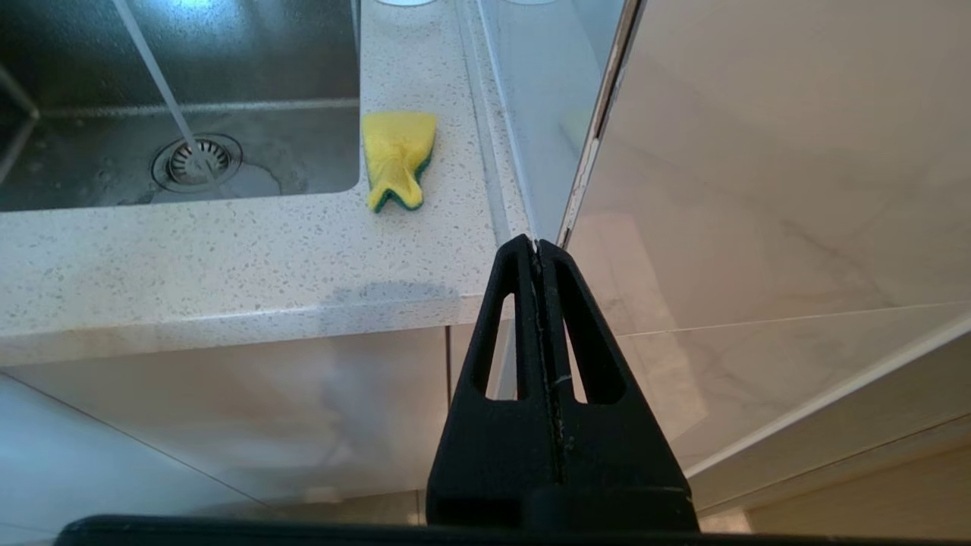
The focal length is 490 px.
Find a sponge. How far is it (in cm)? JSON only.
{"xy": [396, 131], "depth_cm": 38.6}
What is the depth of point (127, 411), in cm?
41.7
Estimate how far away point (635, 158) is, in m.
0.208
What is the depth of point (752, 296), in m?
0.305
